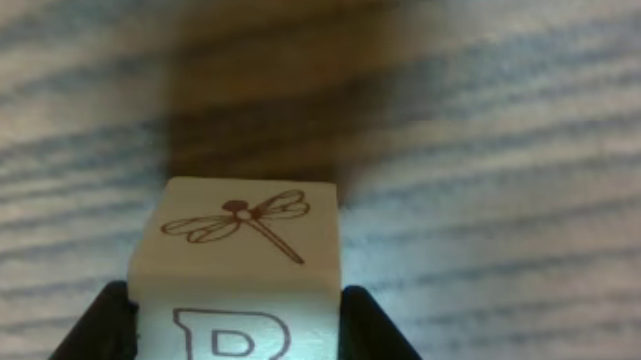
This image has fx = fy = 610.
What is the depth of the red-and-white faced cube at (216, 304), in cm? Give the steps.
Physical size ≈ 2.8 cm
Edges: (138, 304), (339, 304)
Apparent size = 339 - 138 = 201 px
Depth = focal length * physical size / apparent size = 610 * 2.8 / 201 = 8.5 cm
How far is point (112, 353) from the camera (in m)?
0.072
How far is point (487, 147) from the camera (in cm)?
10.6
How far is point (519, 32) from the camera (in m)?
0.100
